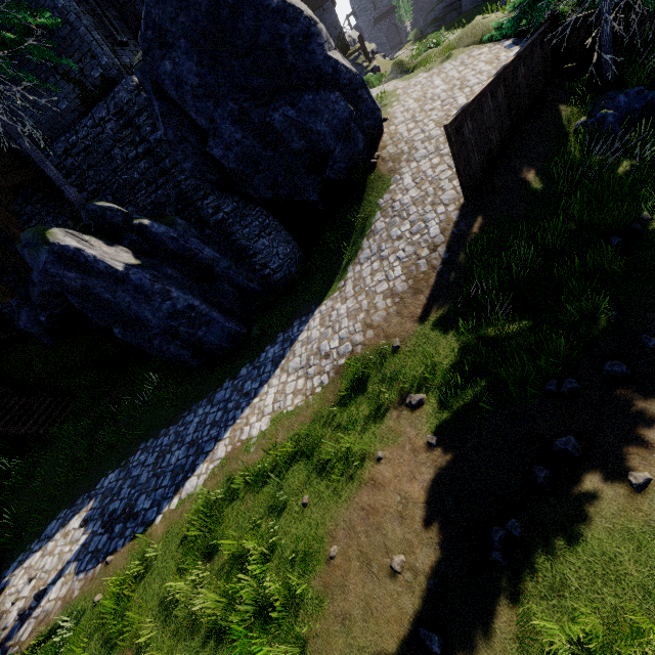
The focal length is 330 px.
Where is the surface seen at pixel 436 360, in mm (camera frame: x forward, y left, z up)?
(6832, -2274, -694)

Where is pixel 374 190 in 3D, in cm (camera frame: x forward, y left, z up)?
(1126, -160, 470)

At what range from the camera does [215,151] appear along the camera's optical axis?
32.5ft

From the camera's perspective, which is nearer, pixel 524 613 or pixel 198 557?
pixel 524 613

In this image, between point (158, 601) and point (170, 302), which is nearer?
point (158, 601)

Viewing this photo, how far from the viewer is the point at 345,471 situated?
243 inches

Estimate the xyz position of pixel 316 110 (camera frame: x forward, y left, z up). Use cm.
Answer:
(997, 33, 662)

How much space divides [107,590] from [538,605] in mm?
8192

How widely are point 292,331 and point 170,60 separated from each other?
7789 millimetres

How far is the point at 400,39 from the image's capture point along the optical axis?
69062 mm

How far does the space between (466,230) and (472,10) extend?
58.0 m

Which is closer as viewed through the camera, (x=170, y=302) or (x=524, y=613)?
(x=524, y=613)

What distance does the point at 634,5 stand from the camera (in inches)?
350

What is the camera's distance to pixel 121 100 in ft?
35.2

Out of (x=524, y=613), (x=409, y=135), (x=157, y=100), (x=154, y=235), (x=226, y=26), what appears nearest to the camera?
(x=524, y=613)

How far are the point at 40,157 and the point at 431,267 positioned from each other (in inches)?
461

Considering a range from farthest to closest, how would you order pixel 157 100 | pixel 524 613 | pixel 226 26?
pixel 157 100 > pixel 226 26 > pixel 524 613

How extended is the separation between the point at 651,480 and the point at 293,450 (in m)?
5.56

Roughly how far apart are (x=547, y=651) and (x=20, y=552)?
13.2 meters

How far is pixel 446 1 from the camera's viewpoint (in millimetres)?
51125

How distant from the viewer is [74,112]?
1139cm

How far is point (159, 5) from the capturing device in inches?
305

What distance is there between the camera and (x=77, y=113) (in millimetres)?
11406
